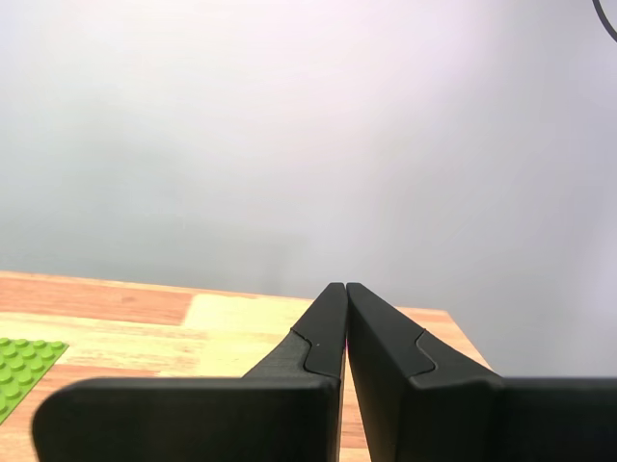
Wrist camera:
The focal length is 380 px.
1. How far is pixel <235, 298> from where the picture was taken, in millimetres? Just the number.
513
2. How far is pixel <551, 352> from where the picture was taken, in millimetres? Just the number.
1242
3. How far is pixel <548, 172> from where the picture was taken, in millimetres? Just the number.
1046
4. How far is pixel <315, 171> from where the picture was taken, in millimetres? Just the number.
1000
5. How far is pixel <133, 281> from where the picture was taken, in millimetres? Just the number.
1058
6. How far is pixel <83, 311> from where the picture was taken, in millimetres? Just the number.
436
